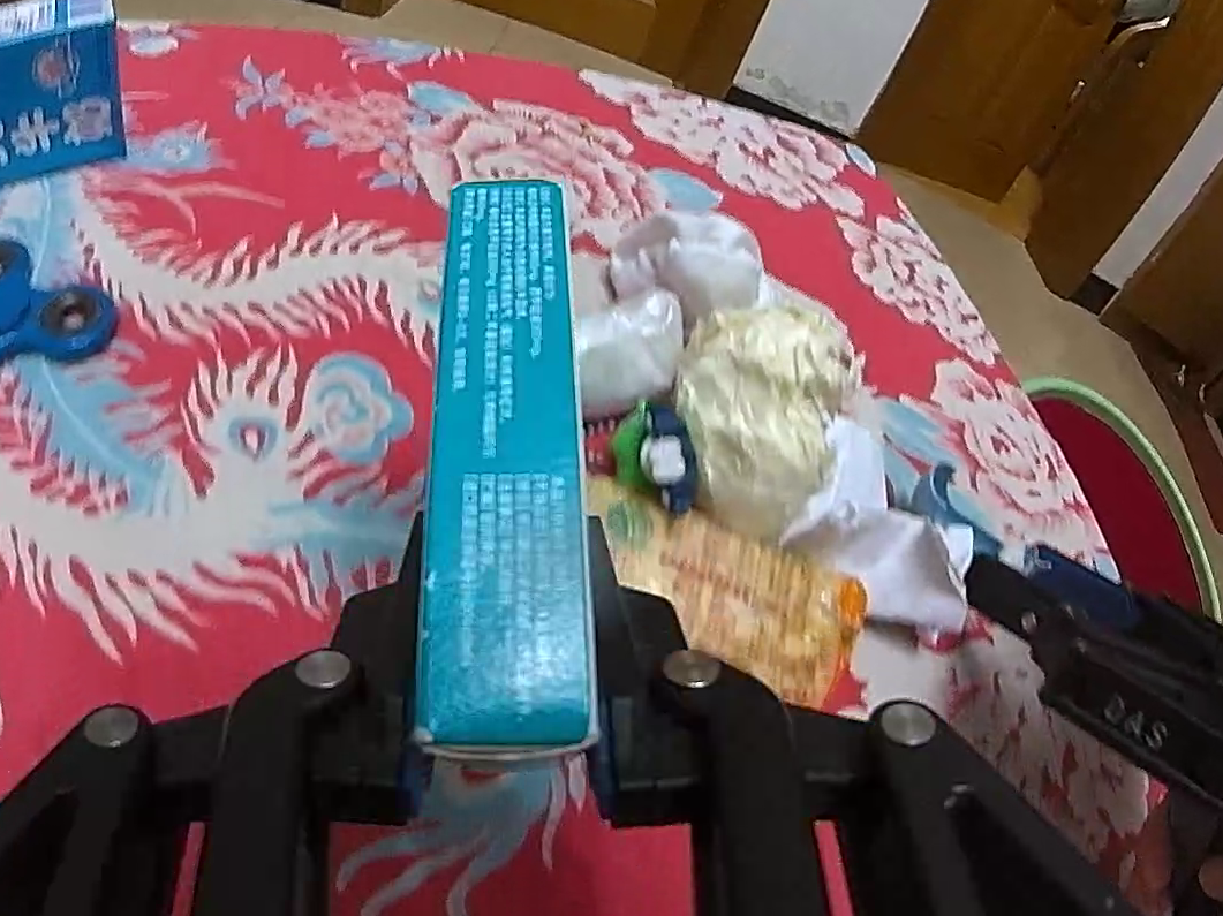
Would nudging the camera rightward bring the blue spinner located at (x=7, y=324) closer to the middle of the view?
No.

Would a gripper entering from the left border of the photo reach the blue spinner located at (x=7, y=324) sooner than one entering from the right border?
Yes.

